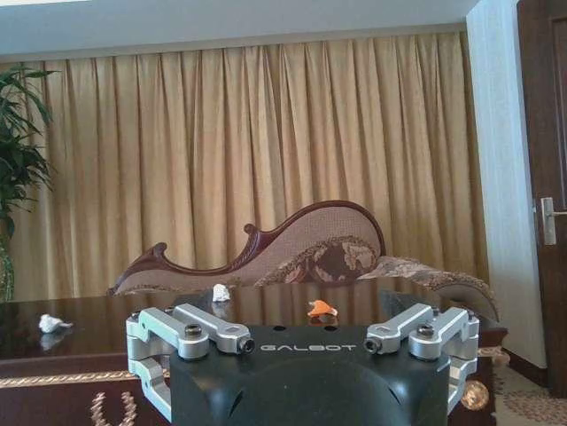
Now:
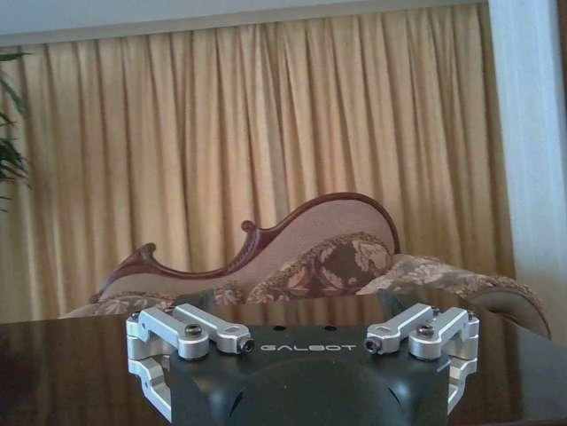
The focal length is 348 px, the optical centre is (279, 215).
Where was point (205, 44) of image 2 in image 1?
[213, 63]
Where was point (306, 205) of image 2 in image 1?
[302, 211]
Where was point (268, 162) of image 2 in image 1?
[269, 171]
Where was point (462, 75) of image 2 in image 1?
[446, 96]
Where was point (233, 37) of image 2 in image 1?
[239, 57]
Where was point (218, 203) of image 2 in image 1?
[222, 208]
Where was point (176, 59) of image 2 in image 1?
[186, 76]
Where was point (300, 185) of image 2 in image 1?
[297, 192]
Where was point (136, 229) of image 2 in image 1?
[146, 229]
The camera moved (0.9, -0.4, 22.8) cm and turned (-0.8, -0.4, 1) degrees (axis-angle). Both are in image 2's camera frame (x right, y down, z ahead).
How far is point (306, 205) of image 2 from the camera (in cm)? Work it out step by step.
In image 1: (302, 211)
Lens distortion: small
Without the rotation = (302, 211) rotated by (0.8, 0.4, -1) degrees = (304, 206)
Disparity in x = 304 - 306 = -2 px, too small to triangulate
Depth ≈ 191.0 cm
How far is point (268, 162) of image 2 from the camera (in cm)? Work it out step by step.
In image 1: (269, 171)
Lens distortion: small
Without the rotation = (269, 171) rotated by (0.8, 0.4, -1) degrees = (271, 166)
Disparity in y = 166 - 162 = 4 px, too small to triangulate
Depth ≈ 239.0 cm
